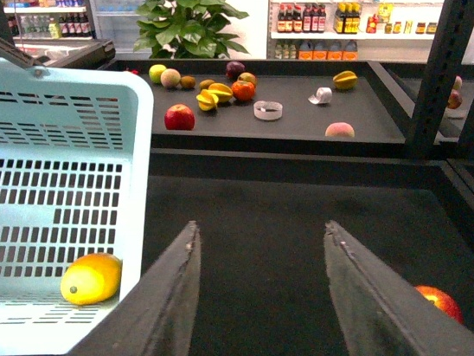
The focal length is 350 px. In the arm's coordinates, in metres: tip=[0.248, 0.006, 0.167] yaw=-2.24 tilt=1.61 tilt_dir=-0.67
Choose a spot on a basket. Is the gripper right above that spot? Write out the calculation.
Basket: at (36, 113)
Spot straight below the gripper: below the image
Gap right in the image ≈ -0.262 m
Gap up in the image ≈ 0.341 m
Image right, in the arm's axes = (cos(yaw), sin(yaw)) = (cos(-2.24), sin(-2.24)) = (-0.620, -0.784)
Image up, in the arm's axes = (-sin(yaw), cos(yaw)) = (0.784, -0.620)
Move = gap right × image right + gap up × image up = -0.262 × (-0.620, -0.784) + 0.341 × (0.784, -0.620) = (0.430, -0.006) m
New position = tip + move = (0.248, 0.006) + (0.430, -0.006) = (0.678, 0.000) m
Length of the move = √(0.430² + (-0.006)²) = 0.430 m
Lined up (within 0.02 m)? 0.430 ≥ 0.02, so no
